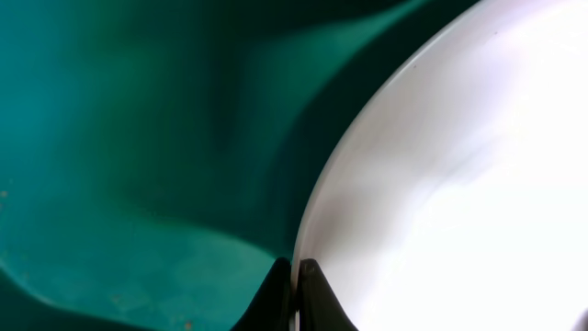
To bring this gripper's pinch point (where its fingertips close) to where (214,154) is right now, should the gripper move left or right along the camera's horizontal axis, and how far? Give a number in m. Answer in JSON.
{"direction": "left", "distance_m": 0.023}

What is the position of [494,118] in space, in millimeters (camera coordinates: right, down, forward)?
(61, -15, 90)

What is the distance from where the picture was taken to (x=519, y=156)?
0.095 m

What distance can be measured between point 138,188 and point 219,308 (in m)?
0.056

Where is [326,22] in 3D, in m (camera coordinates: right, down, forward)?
(0.008, -0.038, 0.079)

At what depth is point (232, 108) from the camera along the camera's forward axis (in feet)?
0.281

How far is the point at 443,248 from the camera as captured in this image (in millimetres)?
103

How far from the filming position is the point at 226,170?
0.093 meters

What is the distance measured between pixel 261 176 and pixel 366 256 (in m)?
0.045

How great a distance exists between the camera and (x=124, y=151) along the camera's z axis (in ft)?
0.286

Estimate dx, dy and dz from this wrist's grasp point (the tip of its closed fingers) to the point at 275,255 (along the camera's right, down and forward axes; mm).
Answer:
(-6, -2, 11)

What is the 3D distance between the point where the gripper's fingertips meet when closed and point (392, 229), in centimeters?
3.6

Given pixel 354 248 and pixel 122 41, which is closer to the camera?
pixel 122 41

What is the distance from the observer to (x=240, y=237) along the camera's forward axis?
10.2 centimetres

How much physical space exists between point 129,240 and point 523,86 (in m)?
0.132

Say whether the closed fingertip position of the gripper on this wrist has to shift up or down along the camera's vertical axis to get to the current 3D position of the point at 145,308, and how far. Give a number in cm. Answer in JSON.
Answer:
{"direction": "down", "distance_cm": 2.0}

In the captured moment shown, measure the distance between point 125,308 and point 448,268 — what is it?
120mm

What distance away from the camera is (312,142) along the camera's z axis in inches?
3.55

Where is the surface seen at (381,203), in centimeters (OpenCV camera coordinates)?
(2.8, 1.2, 9.6)

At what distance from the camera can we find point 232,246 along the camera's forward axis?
0.104 m

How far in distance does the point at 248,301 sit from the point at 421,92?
0.311ft

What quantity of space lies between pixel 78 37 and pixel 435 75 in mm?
96

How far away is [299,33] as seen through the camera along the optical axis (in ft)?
0.261

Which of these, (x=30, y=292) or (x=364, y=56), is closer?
(x=364, y=56)
